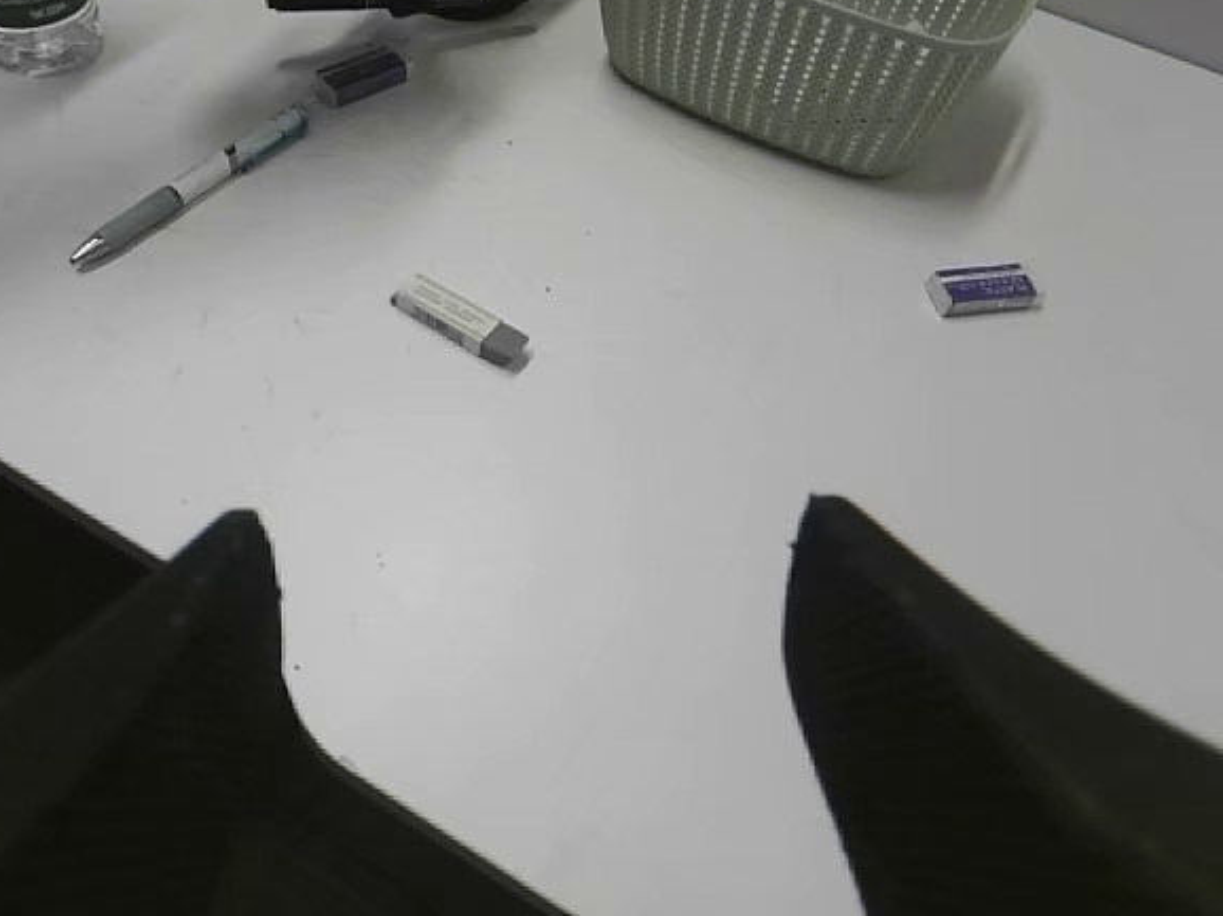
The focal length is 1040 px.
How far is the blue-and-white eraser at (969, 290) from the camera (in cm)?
46.0
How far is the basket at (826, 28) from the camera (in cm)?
48.9
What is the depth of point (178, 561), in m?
0.102
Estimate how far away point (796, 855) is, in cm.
31.9
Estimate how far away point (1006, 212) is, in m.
0.513
